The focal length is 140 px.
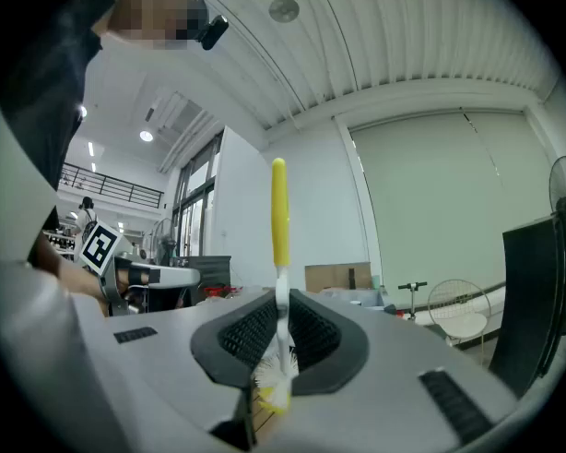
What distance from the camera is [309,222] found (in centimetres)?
142.7

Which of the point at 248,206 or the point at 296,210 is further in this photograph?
the point at 248,206

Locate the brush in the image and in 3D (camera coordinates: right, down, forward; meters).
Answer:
(278, 209), at (-0.003, -0.013, 0.109)

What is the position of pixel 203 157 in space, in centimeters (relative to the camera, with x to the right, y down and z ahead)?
(-260.6, -223.4, 389.8)

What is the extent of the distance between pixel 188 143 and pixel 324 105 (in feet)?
16.111

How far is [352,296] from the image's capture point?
3.098 ft

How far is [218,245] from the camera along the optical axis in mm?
2128

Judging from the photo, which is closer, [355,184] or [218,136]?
[355,184]

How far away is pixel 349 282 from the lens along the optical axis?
1.020 metres

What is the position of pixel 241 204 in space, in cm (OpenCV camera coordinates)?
(-61.0, -32.7, 200.8)

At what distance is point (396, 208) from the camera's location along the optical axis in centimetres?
115.9

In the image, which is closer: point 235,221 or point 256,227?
point 256,227

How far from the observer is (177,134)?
152.19 inches

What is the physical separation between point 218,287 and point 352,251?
137.9 centimetres

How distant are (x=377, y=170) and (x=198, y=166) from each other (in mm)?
4799

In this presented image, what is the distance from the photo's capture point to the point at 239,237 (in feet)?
6.296

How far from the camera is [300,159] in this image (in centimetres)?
161.5

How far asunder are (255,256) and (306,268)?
2.257ft
